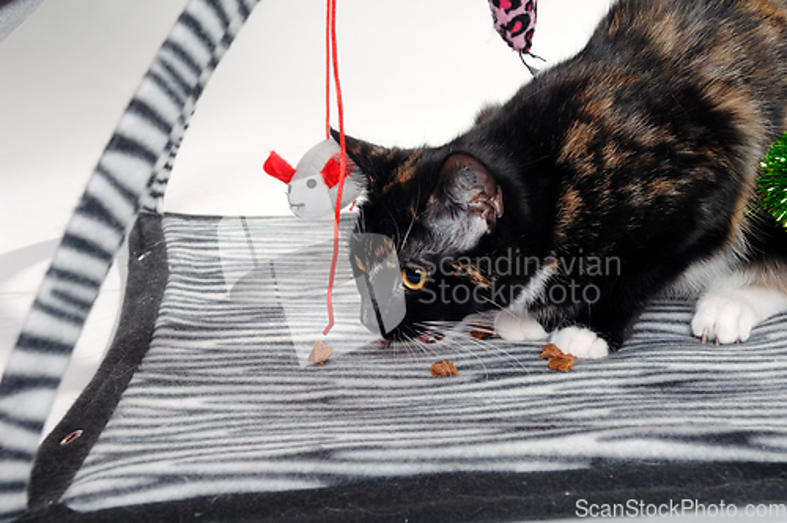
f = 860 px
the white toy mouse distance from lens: 41.8 cm
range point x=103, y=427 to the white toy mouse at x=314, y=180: 14.8 cm
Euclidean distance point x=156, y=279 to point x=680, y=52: 30.6 cm
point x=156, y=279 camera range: 49.6 cm
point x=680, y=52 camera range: 40.7 cm
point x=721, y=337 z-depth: 40.1 cm
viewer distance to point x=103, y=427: 36.0 cm
